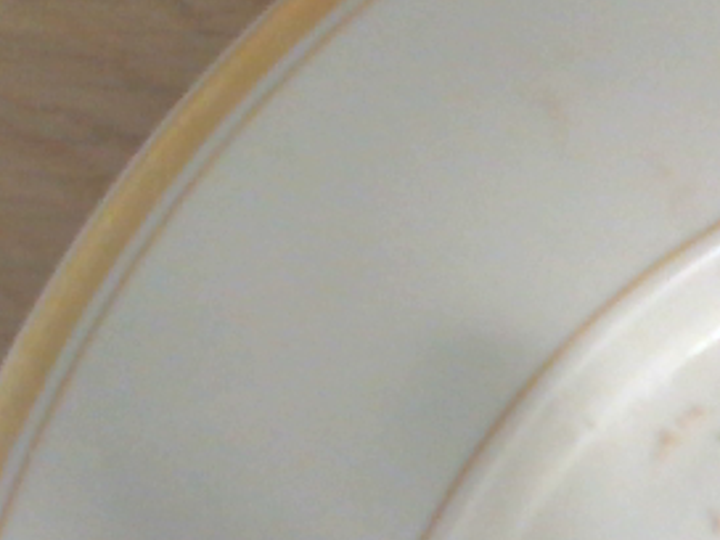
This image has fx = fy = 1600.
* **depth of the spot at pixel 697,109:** 165 mm.
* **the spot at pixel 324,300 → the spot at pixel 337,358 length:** 6 mm.
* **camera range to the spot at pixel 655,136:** 165 mm.
